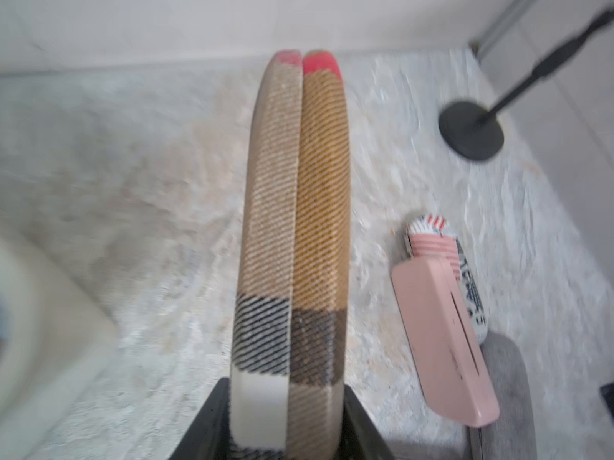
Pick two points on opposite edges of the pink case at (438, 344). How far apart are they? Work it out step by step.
Physical size ≈ 6.8 cm
Endpoints: (412, 353), (474, 333)
Size in the image = √((474 - 412)² + (353 - 333)²) = 65 px
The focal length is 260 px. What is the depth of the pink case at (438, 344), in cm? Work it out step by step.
Distance from the camera = focal length · physical size / size in the image = 260 · 6.8 / 65 = 27.2 cm
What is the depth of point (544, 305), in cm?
36.6
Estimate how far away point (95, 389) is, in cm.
24.8
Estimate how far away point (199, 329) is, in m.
0.28
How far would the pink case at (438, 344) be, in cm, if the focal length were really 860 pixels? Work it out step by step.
Distance from the camera = focal length · physical size / size in the image = 860 · 6.8 / 65 = 90.0 cm
